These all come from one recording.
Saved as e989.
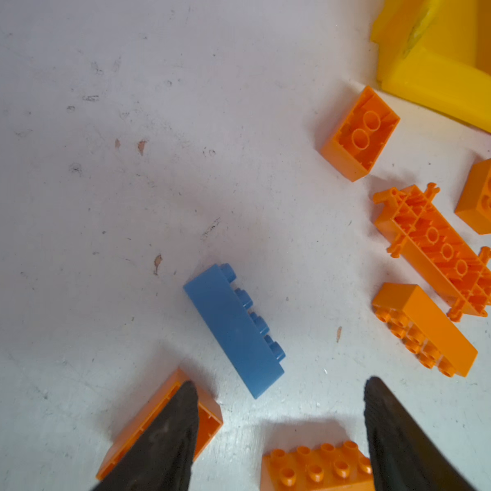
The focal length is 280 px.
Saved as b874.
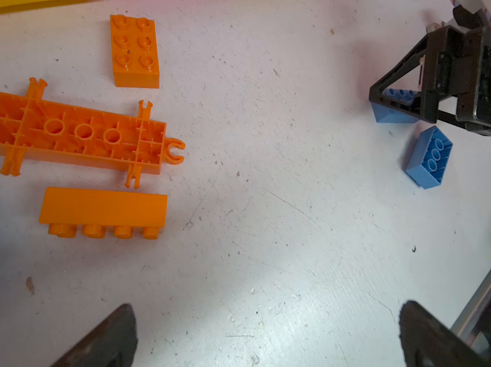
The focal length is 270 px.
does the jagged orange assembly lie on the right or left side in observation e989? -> right
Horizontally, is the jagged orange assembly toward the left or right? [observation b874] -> left
